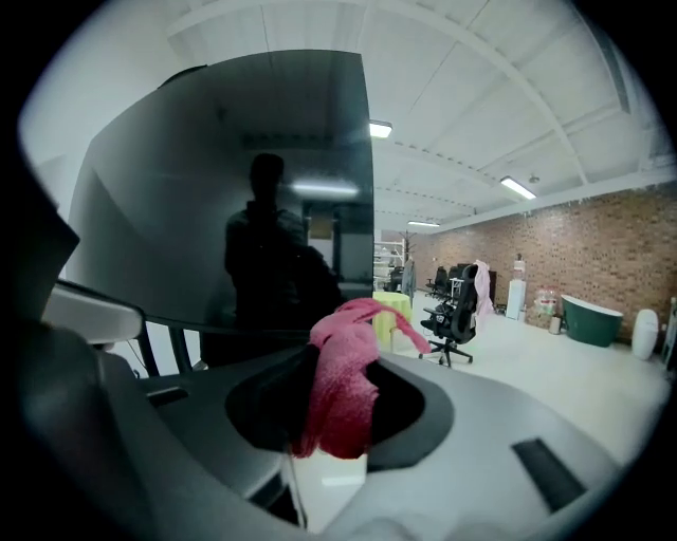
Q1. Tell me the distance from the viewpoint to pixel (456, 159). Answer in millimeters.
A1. Estimated at 1902 millimeters.

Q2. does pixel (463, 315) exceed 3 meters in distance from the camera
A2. No

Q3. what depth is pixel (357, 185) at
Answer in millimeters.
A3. That's 253 millimeters.

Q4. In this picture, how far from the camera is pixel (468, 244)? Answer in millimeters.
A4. Somewhere near 3787 millimeters.

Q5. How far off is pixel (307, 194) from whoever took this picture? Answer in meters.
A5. About 0.243 meters from the camera.

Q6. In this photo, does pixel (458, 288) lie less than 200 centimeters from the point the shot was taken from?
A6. No

